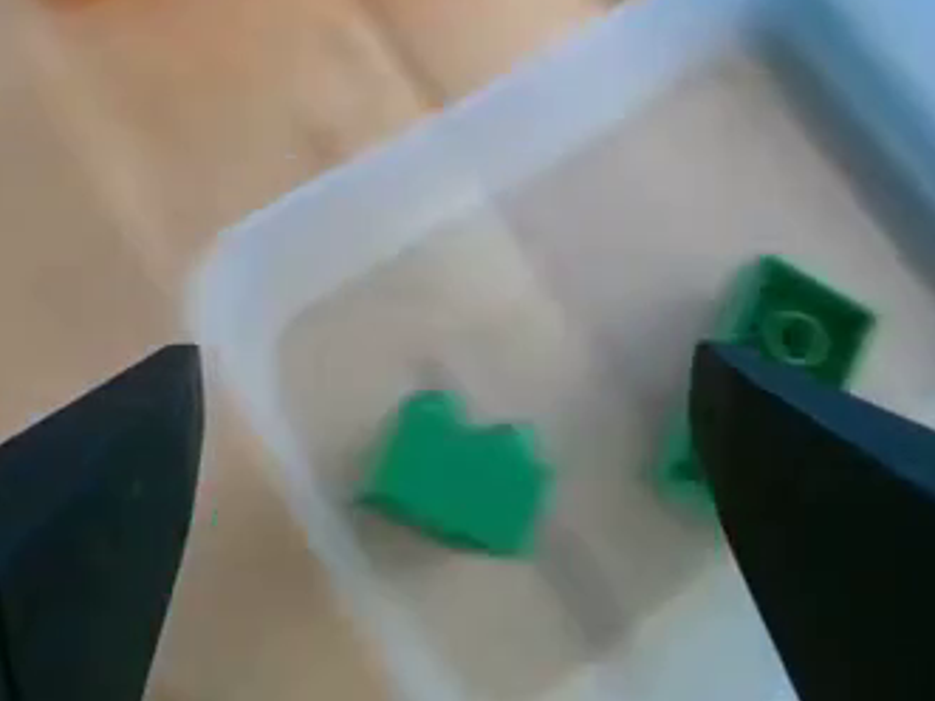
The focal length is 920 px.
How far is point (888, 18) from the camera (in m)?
0.226
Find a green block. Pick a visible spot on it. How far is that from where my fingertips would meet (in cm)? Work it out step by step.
Where the fingertips would meet: pixel (456, 378), depth ~ 10.9 cm
Green block: pixel (461, 476), depth ~ 16.6 cm
Ahead = object depth - fingertip depth = 16.6 - 10.9 = 5.7 cm
Right of the fingertips ~ 0.7 cm
Down from the fingertips ~ 2.8 cm
Straight-line distance = sqrt(ahead**2 + right**2 + down**2) = sqrt(5.7**2 + 0.7**2 + 2.8**2) = 6.4 cm
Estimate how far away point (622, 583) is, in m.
0.226
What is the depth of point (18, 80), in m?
0.254
